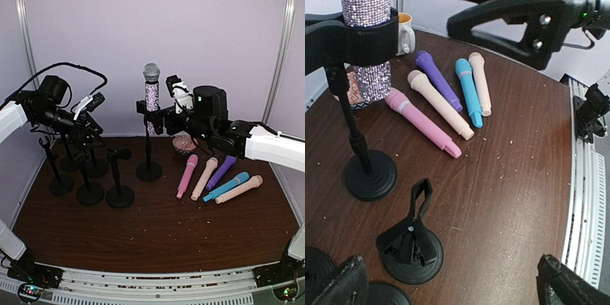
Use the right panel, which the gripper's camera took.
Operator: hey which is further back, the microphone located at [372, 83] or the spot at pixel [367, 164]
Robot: the spot at pixel [367, 164]
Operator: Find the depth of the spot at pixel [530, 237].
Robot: 0.403 metres
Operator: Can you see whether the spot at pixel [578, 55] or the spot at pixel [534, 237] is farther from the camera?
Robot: the spot at pixel [578, 55]
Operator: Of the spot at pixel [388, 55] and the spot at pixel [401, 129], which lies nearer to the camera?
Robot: the spot at pixel [388, 55]
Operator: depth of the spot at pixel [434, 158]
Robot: 0.456 metres
